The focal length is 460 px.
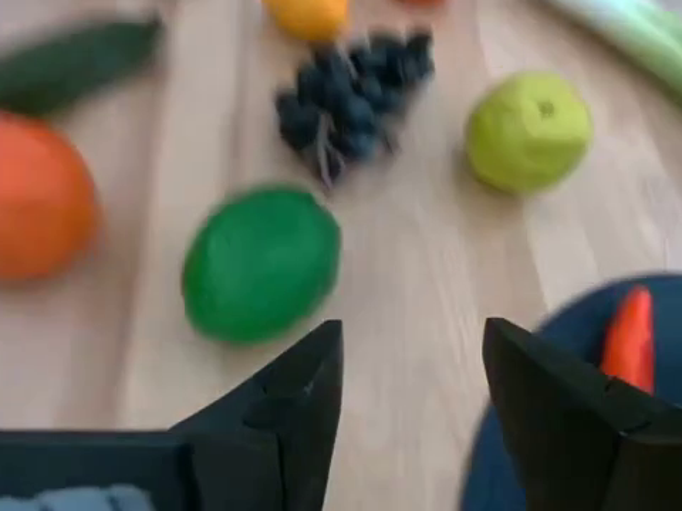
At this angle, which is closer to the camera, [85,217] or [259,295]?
[259,295]

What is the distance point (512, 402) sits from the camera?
8.7 centimetres

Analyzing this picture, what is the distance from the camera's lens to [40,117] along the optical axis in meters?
0.26

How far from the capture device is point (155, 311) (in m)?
0.24

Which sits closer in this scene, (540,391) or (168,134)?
(540,391)

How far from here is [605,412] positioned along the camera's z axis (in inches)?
2.34

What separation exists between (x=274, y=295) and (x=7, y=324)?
5.13 inches

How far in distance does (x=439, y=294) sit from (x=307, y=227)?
0.328 feet

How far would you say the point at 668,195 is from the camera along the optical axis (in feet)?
1.10

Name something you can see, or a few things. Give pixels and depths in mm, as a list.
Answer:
- dark grapes (351, 94): 263 mm

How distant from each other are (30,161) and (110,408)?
11.2 centimetres

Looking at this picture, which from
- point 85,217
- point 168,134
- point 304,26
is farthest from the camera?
point 304,26

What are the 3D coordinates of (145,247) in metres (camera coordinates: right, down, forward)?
(-0.103, -0.004, 0.249)

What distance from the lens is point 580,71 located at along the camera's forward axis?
37.8 centimetres

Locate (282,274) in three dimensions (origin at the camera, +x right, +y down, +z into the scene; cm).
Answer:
(-2.5, 0.8, 19.8)

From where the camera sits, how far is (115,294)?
0.774 ft

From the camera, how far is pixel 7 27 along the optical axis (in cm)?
29.3

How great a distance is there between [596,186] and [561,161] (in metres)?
0.08
